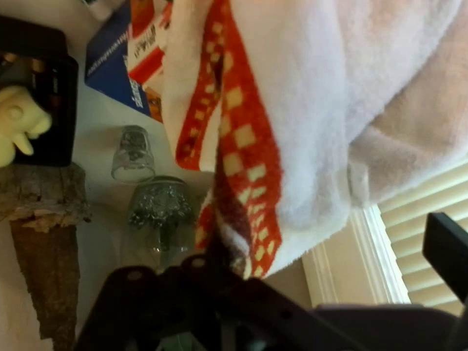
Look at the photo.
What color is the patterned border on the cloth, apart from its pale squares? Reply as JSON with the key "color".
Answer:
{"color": "red"}
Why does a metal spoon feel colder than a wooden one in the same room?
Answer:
Metal conducts heat away from your hand faster than wood does.
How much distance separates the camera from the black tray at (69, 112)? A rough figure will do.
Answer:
35 centimeters
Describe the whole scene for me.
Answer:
A white towel with a patterned border hangs in front of the camera, with dark gripper parts along the bottom edge. Behind it on a pale surface are clear glassware, some printed boxes, a black container with a pale yellow figure, and a piece that looks like bark or wood. Window blinds with a white frame are visible at the lower right.
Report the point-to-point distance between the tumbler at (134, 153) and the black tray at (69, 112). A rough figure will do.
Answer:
10 centimeters
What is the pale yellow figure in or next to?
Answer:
The pale yellow figure is in or right next to a black container.
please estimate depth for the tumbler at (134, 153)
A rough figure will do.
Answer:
44 centimeters
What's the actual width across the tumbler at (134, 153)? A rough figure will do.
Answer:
4 centimeters
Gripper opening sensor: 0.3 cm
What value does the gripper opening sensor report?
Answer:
0.3 cm
